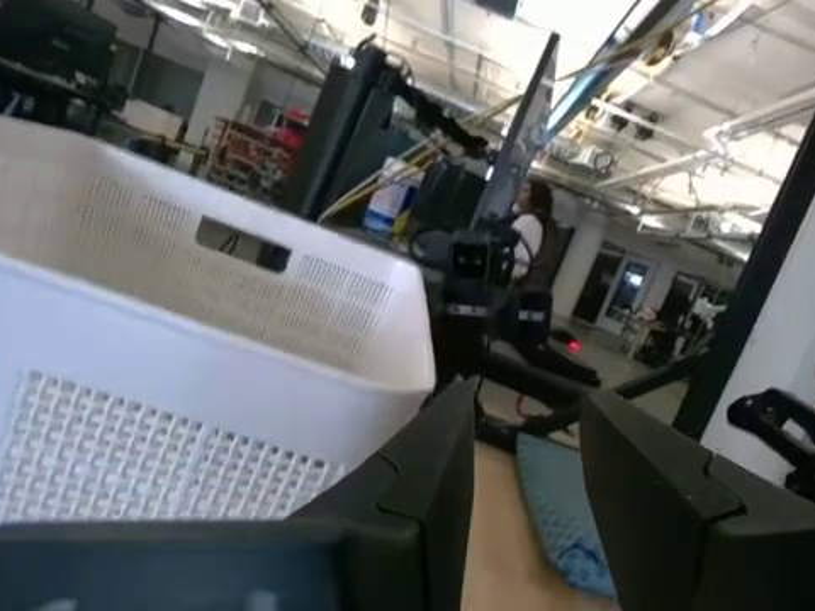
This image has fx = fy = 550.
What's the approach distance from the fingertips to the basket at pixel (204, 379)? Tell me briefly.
About 3.0 cm along the axis.

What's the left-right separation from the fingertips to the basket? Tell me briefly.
Best guess: 8.1 cm to the left.

